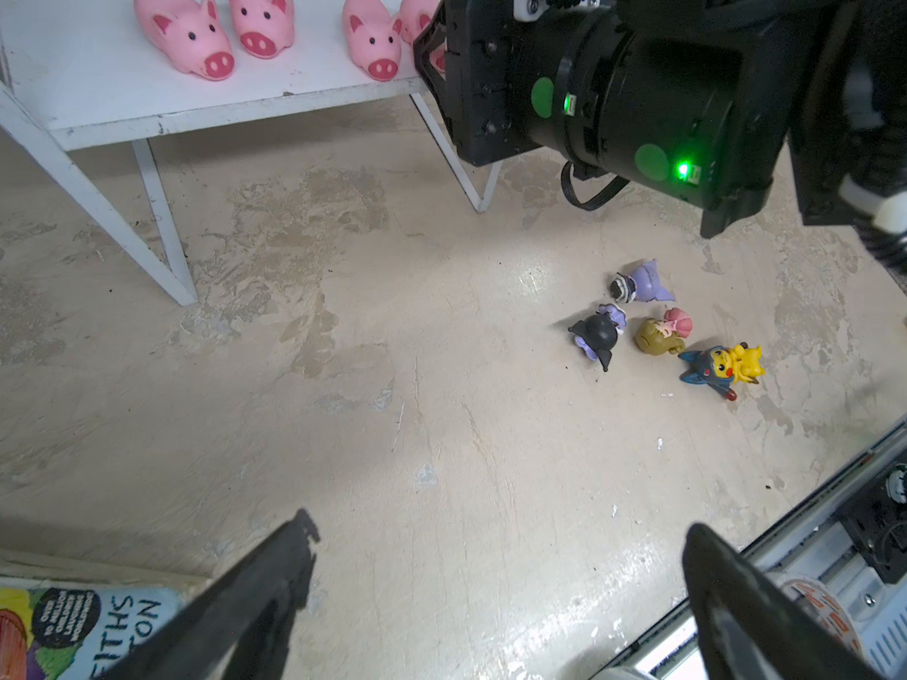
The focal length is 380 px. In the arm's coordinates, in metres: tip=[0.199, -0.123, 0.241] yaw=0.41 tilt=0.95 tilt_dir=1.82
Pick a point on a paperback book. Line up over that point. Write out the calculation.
Paperback book: pixel (52, 629)
Going straight down, the gripper lands at: (426, 539)
Error right in the picture ≈ -0.201 m
Error up in the picture ≈ -0.040 m
Picture right, in the arm's axes = (cos(yaw), sin(yaw)) = (cos(0.41), sin(0.41)) = (0.917, 0.399)
Picture up, in the arm's axes = (-sin(yaw), cos(yaw)) = (-0.399, 0.917)
Move = error right · picture right + error up · picture up = -0.201 · (0.917, 0.399) + (-0.040) · (-0.399, 0.917) = (-0.168, -0.117) m
Target = tip + move = (0.199, -0.123) + (-0.168, -0.117) = (0.031, -0.240) m
Distance to move = √((-0.168)² + (-0.117)²) = 0.205 m
Lined up to begin with (within 0.02 m)? 0.205 ≥ 0.02, so no
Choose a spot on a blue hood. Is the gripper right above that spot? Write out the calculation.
Blue hood: pixel (727, 364)
Going straight down, the gripper lands at: (426, 539)
Error right in the picture ≈ 0.285 m
Error up in the picture ≈ 0.144 m
Picture right, in the arm's axes = (cos(yaw), sin(yaw)) = (cos(0.41), sin(0.41)) = (0.917, 0.399)
Picture up, in the arm's axes = (-sin(yaw), cos(yaw)) = (-0.399, 0.917)
Move = error right · picture right + error up · picture up = 0.285 · (0.917, 0.399) + 0.144 · (-0.399, 0.917) = (0.204, 0.246) m
Target = tip + move = (0.199, -0.123) + (0.204, 0.246) = (0.403, 0.123) m
Distance to move = √(0.204² + 0.246²) = 0.320 m
Lined up (within 0.02 m)? 0.320 ≥ 0.02, so no
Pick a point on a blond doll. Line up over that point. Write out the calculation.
Blond doll: pixel (661, 333)
Going straight down, the gripper lands at: (426, 539)
Error right in the picture ≈ 0.217 m
Error up in the picture ≈ 0.171 m
Picture right, in the arm's axes = (cos(yaw), sin(yaw)) = (cos(0.41), sin(0.41)) = (0.917, 0.399)
Picture up, in the arm's axes = (-sin(yaw), cos(yaw)) = (-0.399, 0.917)
Move = error right · picture right + error up · picture up = 0.217 · (0.917, 0.399) + 0.171 · (-0.399, 0.917) = (0.131, 0.243) m
Target = tip + move = (0.199, -0.123) + (0.131, 0.243) = (0.330, 0.120) m
Distance to move = √(0.131² + 0.243²) = 0.276 m
Lined up to begin with (within 0.02 m)? 0.276 ≥ 0.02, so no
